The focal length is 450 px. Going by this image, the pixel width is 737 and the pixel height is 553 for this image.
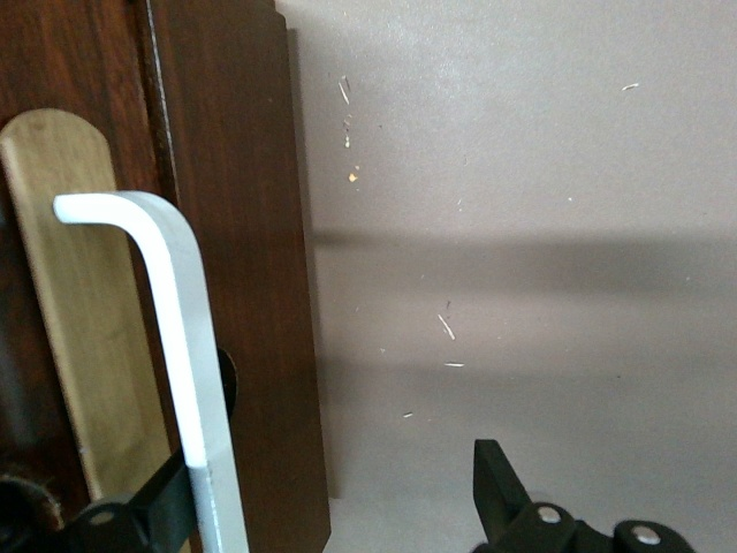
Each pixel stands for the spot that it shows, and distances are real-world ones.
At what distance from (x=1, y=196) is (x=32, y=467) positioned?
2.69 inches

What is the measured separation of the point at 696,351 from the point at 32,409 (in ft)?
0.902

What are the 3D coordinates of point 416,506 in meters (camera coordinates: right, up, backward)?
(0.030, -0.151, -0.299)

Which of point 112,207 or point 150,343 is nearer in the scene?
point 112,207

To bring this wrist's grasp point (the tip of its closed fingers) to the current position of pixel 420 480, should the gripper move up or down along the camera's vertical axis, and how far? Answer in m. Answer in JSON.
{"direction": "down", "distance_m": 0.069}

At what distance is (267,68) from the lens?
21.3 cm

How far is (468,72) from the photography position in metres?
0.219

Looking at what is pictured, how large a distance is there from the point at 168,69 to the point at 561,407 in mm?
249

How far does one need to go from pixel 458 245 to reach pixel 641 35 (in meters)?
0.125

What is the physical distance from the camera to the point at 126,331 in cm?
13.8

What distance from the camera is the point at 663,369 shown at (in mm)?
231

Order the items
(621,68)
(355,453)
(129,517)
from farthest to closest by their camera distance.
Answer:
(355,453) > (621,68) > (129,517)

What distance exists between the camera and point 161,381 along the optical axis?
15.3 centimetres

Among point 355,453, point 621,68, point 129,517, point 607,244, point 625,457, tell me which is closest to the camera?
point 129,517

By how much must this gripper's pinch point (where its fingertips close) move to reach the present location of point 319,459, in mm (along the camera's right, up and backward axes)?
(-23, -52, -121)

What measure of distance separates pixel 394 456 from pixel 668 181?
0.222m

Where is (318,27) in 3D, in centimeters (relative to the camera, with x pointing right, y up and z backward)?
(-2.8, 13.4, -23.3)

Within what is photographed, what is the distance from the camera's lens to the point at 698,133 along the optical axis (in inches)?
7.86

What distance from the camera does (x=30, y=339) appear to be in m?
0.112

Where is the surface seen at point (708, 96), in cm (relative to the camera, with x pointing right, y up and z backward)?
(14.8, 8.2, -19.5)

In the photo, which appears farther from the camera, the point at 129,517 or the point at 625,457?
the point at 625,457

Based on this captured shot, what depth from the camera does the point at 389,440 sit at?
291mm

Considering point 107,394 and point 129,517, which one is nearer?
point 129,517

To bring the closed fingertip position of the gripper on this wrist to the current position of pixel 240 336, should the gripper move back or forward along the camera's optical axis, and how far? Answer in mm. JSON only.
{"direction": "forward", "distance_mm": 30}

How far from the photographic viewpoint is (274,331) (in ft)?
0.738

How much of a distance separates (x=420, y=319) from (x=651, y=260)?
4.80 inches

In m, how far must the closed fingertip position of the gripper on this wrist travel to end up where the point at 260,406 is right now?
0.063
